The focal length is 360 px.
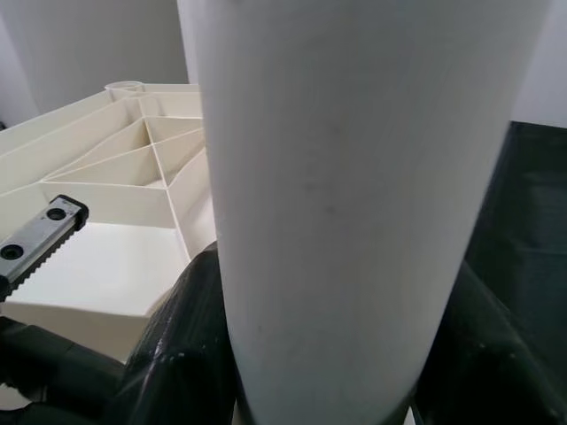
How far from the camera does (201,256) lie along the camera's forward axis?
7.2 centimetres

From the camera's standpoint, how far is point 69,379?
117 millimetres

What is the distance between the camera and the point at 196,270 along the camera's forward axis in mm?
68

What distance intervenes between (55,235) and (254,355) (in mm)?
112

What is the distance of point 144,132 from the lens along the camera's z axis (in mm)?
427

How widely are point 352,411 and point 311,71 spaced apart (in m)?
0.051

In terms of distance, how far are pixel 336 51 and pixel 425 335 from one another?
4.3 centimetres

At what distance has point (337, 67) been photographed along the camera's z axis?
4.2 cm

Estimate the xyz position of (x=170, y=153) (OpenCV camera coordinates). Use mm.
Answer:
(-119, -57, 373)

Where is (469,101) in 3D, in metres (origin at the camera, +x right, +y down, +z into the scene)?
(0.023, -0.014, 0.045)

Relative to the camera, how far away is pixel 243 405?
0.064 m

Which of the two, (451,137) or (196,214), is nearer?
(451,137)

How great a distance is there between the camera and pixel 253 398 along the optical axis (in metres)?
0.061

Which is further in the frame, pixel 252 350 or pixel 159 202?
pixel 159 202

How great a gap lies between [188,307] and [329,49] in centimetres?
4.5

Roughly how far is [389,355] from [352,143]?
32mm

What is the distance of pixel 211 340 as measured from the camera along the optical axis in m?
0.056

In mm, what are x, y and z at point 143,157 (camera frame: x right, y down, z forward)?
(-140, -51, 353)

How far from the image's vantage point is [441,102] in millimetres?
44

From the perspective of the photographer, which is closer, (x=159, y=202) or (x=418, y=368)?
(x=418, y=368)

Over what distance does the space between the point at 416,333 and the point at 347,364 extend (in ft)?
0.038
